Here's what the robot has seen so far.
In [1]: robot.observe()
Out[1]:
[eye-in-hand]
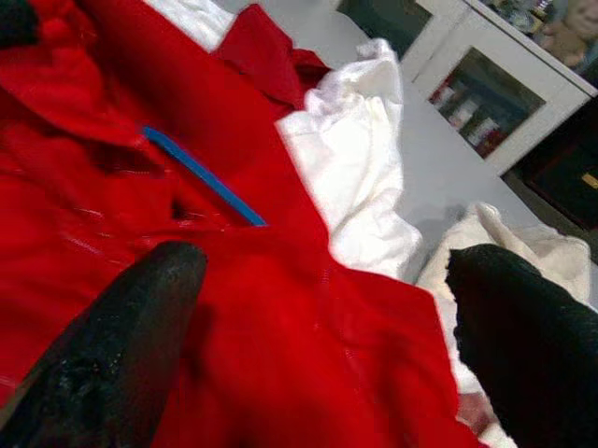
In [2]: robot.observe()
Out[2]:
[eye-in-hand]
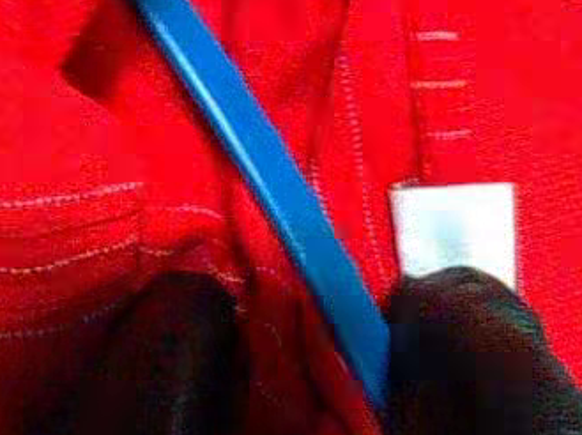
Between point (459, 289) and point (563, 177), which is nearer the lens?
Point (459, 289).
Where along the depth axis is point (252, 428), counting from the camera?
92 mm.
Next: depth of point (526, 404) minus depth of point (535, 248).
-42 mm.
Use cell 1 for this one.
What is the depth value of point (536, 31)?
1161 mm.
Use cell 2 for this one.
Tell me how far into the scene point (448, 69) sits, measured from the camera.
99 mm.
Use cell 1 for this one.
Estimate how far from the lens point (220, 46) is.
364 mm.
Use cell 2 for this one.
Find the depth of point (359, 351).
91 mm.
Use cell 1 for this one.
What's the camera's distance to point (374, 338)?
172 mm.
